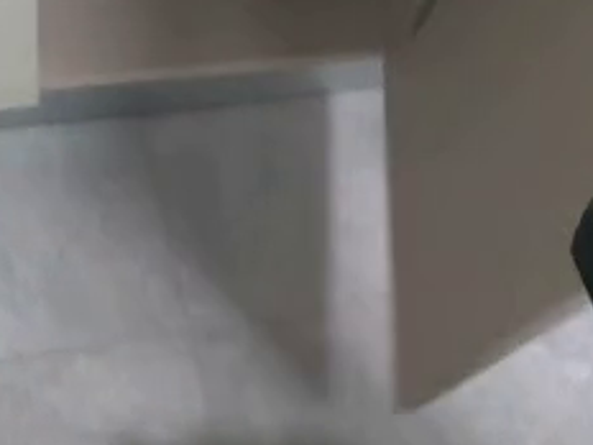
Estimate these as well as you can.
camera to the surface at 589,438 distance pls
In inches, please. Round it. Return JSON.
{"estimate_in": 37}
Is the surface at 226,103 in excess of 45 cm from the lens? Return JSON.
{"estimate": true}
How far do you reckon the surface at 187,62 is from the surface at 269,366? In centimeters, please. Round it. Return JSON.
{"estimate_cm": 33}
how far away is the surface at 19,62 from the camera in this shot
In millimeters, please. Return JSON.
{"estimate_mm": 714}
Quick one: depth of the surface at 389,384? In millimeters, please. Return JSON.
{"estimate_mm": 895}
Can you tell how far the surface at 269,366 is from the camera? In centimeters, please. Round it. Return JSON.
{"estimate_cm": 86}
